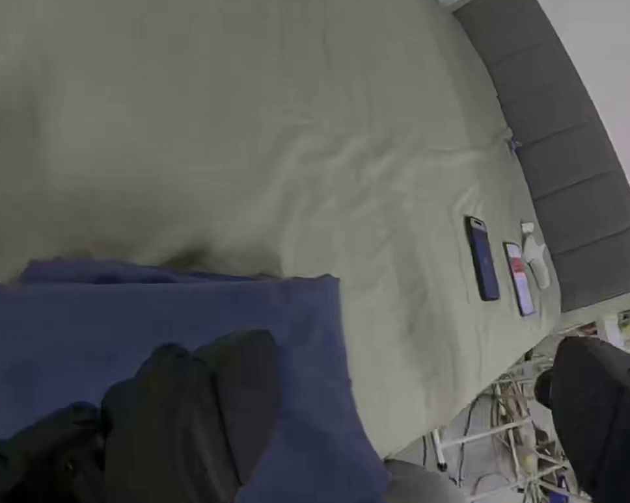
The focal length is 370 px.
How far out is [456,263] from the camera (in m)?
0.515

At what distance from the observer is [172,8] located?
0.258 m

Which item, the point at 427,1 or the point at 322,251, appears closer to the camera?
the point at 322,251

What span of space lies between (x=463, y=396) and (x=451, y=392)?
37 mm

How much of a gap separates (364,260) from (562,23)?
174.2 cm

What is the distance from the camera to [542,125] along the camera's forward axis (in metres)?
0.855

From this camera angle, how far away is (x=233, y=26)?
307 mm

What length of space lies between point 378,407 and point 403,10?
2.565 feet

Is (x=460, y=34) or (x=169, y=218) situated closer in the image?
(x=169, y=218)

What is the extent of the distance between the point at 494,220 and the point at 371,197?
41.1 centimetres

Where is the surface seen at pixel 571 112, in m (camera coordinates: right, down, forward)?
(0.706, -0.378, 0.798)

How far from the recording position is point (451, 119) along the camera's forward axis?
0.662 meters

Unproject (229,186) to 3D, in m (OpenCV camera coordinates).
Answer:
(-0.065, -0.046, 0.273)

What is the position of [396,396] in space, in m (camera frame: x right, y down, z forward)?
(0.073, 0.147, 0.350)

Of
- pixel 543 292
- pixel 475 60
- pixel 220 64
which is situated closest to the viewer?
pixel 220 64

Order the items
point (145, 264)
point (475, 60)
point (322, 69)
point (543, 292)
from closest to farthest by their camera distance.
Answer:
point (145, 264), point (322, 69), point (543, 292), point (475, 60)

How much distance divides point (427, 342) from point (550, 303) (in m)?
0.574

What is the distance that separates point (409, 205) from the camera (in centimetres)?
46.2

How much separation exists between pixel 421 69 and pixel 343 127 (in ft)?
1.194

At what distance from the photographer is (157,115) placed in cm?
24.0

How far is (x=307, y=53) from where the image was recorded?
1.258 feet

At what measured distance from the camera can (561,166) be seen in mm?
821

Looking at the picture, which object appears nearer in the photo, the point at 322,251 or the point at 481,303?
the point at 322,251
